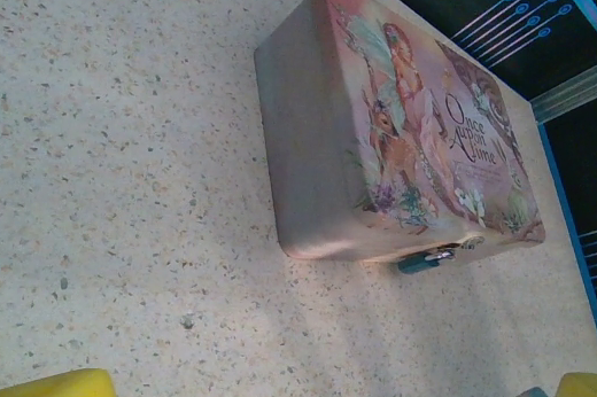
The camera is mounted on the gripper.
The way the pink tin at (x=395, y=129) must go, vertically in the frame, to land at the padlock is down.
Compared with the jaws, the padlock is further to the right in the image.
Compared with the jaws, the pink tin at (x=395, y=129) is further to the right in the image.
